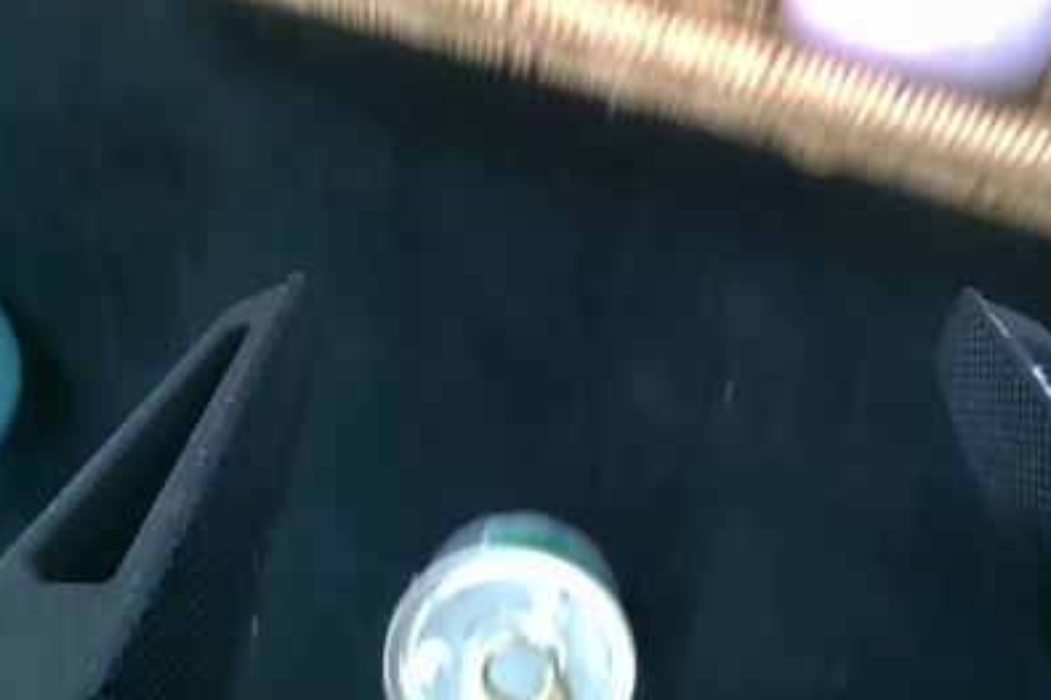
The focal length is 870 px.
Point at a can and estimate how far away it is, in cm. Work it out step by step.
Pixel: (506, 632)
Edges: (387, 654), (634, 654)
Apparent span = 634 - 387 = 247 px
Real span ≈ 6.4 cm
Distance from the camera = focal length * real span / apparent span = 870 * 6.4 / 247 = 22.5 cm
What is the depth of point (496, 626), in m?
0.22
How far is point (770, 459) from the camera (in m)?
0.25
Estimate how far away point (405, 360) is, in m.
0.25
